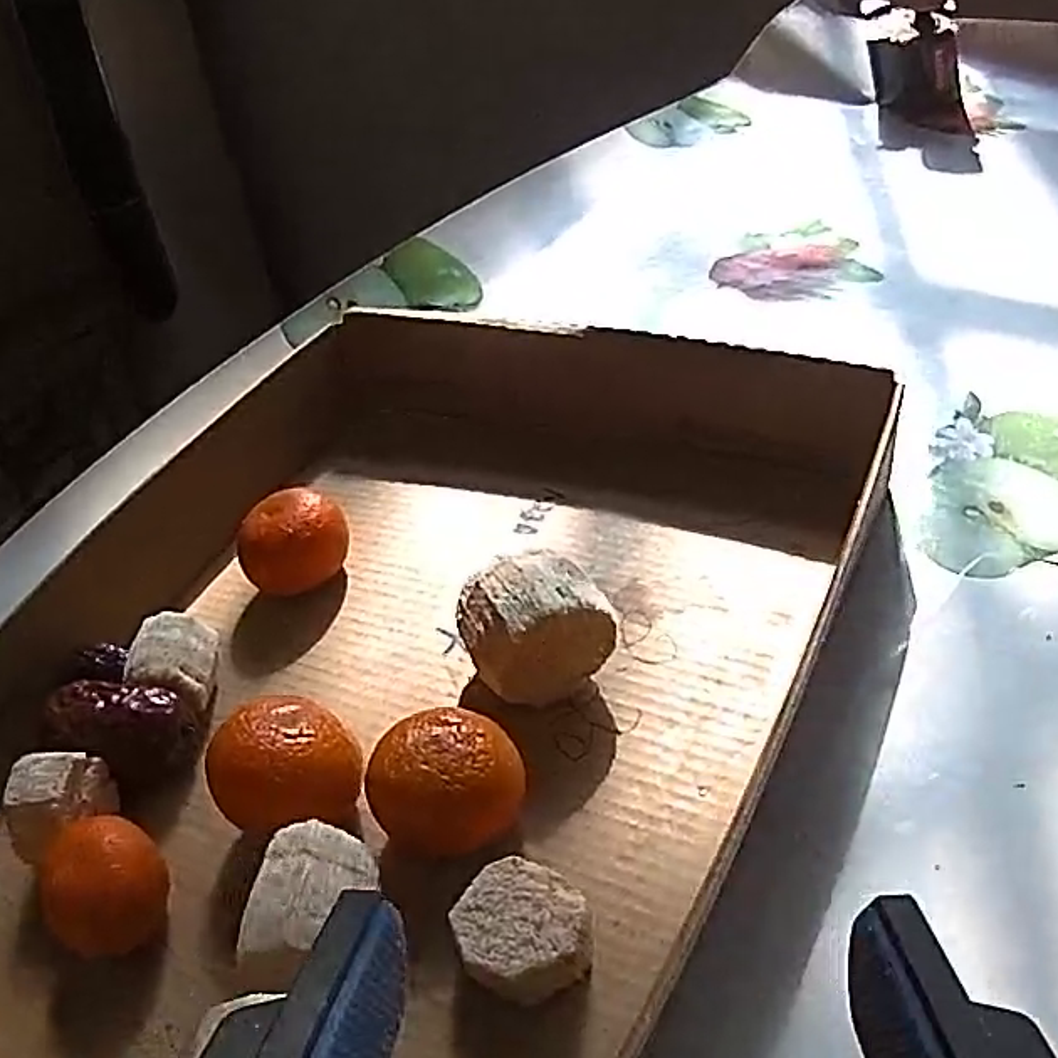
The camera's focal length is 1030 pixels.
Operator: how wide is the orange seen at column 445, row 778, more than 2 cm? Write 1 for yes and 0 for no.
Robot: 1
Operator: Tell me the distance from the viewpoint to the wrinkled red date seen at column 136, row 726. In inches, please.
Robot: Maybe 9.2 in.
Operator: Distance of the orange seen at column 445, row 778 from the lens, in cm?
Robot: I'd estimate 20.6 cm.
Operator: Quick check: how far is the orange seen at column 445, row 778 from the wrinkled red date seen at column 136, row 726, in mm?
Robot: ~89 mm
